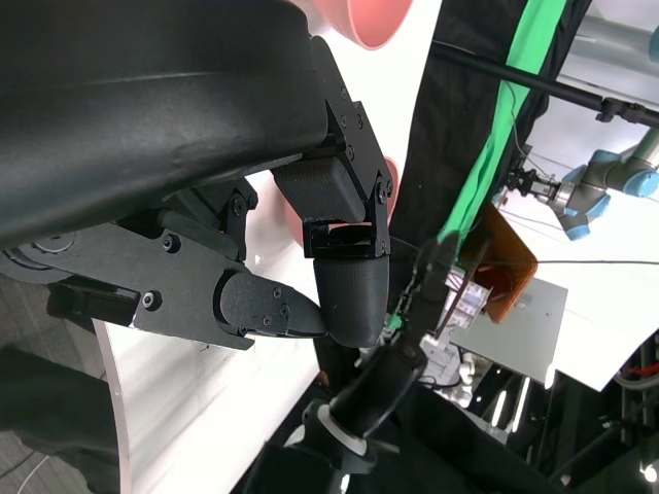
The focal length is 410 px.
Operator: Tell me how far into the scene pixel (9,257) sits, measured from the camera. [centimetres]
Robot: 7.2
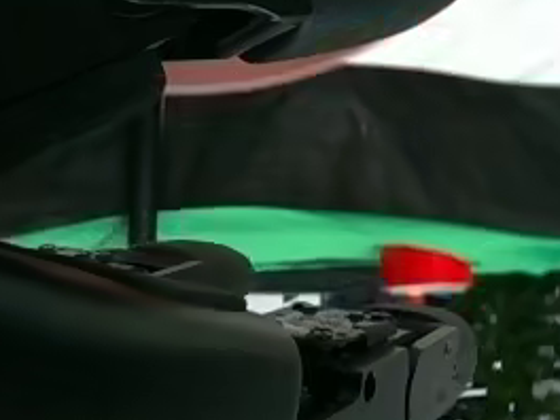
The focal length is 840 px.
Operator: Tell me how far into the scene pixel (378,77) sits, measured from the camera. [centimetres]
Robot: 80.7
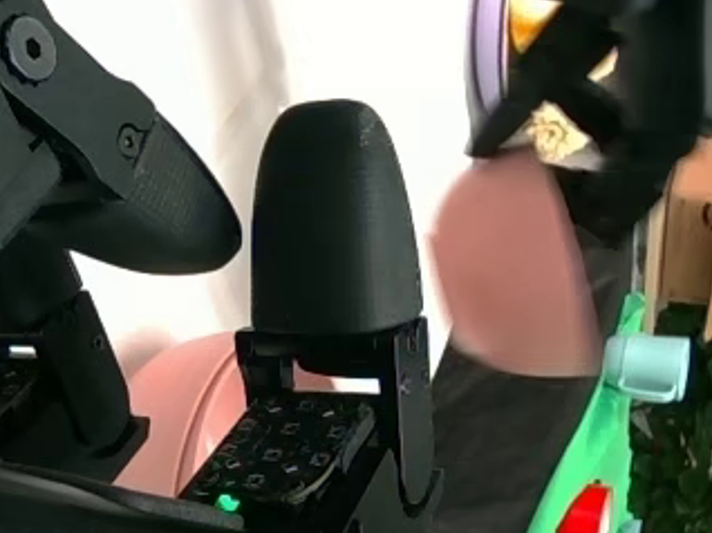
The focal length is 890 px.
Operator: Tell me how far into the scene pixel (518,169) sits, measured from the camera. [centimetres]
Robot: 39.8
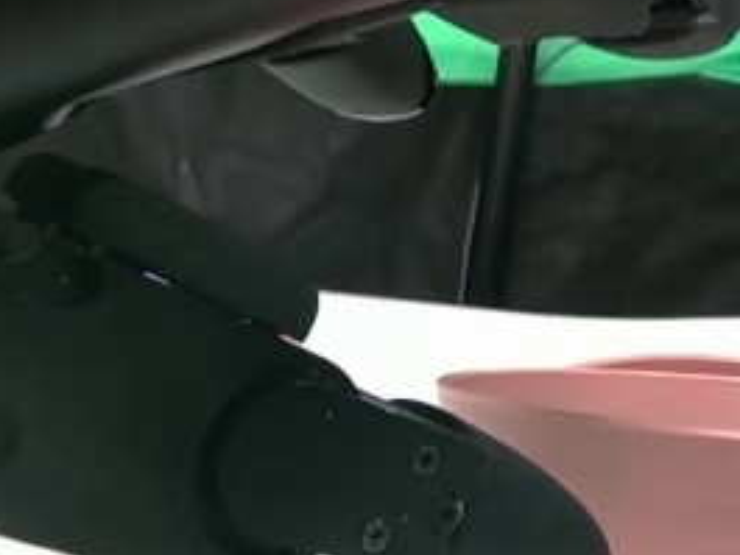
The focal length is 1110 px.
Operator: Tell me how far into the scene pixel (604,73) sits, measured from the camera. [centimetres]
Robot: 72.2
